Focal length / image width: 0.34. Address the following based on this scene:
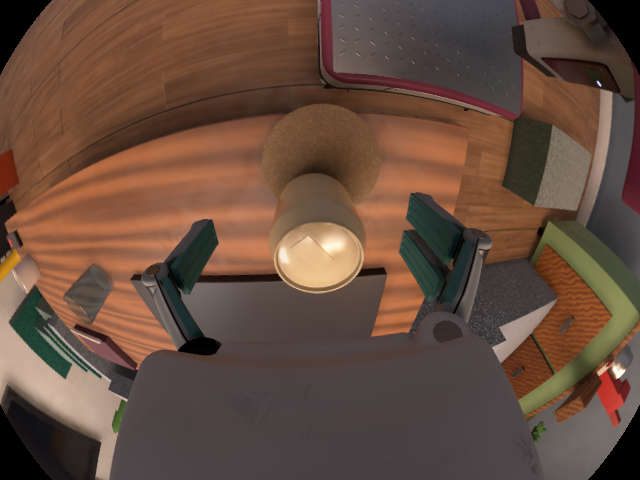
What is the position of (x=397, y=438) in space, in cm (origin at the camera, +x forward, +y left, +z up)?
(2.2, -1.2, -3.0)

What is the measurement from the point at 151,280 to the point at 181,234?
7.05 inches

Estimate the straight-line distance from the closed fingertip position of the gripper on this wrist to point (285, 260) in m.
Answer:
0.026

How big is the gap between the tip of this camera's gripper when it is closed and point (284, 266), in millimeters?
30

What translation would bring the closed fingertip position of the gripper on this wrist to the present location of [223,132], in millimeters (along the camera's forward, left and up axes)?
(40, 83, 91)

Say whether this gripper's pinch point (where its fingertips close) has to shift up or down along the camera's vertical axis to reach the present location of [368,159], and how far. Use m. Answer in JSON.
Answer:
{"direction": "up", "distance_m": 0.065}

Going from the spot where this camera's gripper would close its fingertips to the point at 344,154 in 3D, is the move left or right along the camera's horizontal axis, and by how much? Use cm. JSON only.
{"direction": "right", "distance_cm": 2.8}

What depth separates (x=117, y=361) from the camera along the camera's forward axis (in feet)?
1.402

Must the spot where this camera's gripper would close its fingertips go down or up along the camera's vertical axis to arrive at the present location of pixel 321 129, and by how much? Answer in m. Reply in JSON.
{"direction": "up", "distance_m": 0.086}

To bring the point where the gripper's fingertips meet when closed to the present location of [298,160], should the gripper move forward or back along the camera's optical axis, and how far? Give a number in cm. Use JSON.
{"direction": "forward", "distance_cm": 5.2}

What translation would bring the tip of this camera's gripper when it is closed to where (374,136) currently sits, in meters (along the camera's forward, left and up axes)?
(0.044, -0.054, 0.084)

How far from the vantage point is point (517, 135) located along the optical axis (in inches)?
21.02

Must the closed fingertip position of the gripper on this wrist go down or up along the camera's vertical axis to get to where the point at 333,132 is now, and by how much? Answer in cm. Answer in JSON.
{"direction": "up", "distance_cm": 8.4}

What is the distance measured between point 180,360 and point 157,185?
23.4 cm

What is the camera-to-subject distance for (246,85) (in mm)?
484

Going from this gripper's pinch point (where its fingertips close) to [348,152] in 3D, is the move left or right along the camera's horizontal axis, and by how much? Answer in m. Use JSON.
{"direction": "right", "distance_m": 0.031}

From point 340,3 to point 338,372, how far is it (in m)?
0.492

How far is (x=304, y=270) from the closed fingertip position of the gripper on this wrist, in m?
0.028

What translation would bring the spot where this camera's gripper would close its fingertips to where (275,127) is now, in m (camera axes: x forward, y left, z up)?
(0.035, 0.032, 0.088)

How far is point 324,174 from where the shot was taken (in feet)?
0.626
